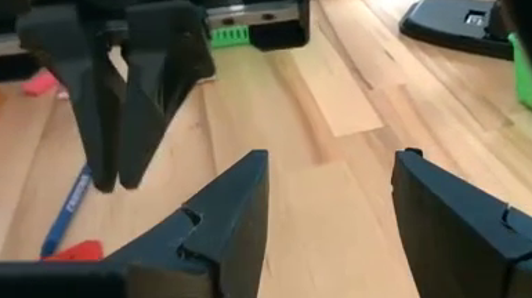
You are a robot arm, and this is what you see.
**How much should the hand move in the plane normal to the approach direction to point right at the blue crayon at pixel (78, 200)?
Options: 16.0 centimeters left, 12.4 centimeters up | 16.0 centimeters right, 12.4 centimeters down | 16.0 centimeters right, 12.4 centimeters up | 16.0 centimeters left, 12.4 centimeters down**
16.0 centimeters left, 12.4 centimeters down

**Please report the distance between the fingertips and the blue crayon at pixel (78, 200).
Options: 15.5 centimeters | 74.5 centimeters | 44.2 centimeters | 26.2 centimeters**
26.2 centimeters

